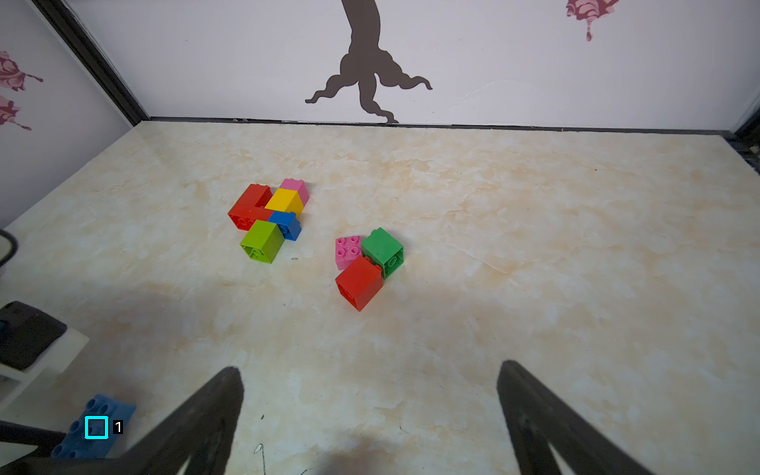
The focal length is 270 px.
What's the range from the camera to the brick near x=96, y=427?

Approx. 23.4 cm.

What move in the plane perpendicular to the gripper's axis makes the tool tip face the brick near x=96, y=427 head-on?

Left by 24.2 cm; down by 16.4 cm.

